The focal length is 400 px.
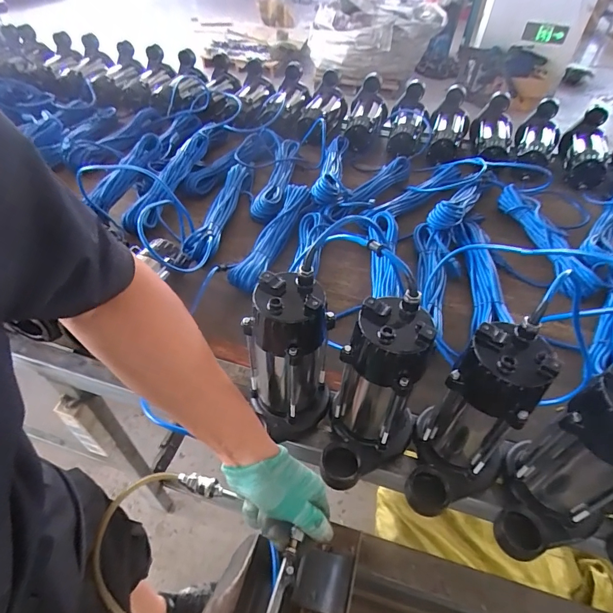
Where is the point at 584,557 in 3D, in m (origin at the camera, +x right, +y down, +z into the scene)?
(0.740, 0.668, 1.057)

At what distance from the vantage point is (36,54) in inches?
53.49

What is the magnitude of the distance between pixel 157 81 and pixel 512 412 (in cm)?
148.8

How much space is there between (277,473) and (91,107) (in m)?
1.29

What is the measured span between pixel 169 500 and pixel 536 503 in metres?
1.05

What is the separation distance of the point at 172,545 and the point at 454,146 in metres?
1.38

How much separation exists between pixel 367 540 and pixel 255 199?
2.417 ft

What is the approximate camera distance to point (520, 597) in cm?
45.5

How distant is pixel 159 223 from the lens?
2.858 ft

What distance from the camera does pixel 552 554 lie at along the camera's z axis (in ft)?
3.42

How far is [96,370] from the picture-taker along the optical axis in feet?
2.12

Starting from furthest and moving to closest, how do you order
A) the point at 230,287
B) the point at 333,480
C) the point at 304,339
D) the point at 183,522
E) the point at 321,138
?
the point at 183,522, the point at 321,138, the point at 230,287, the point at 333,480, the point at 304,339

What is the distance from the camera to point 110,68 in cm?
138.8

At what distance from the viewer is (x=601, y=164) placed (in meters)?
0.99

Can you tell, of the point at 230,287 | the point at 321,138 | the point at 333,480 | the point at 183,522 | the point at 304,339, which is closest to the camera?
the point at 304,339

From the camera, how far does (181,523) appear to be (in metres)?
1.20

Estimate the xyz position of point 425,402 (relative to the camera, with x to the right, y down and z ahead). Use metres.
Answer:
(0.182, 0.148, 0.608)

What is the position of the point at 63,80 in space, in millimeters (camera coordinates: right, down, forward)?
(-796, -741, 1301)

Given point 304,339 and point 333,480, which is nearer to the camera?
point 304,339

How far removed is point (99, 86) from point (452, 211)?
119.1cm

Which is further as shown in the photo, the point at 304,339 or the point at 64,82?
the point at 64,82

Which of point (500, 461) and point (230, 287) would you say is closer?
point (500, 461)

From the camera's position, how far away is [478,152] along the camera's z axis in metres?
1.04
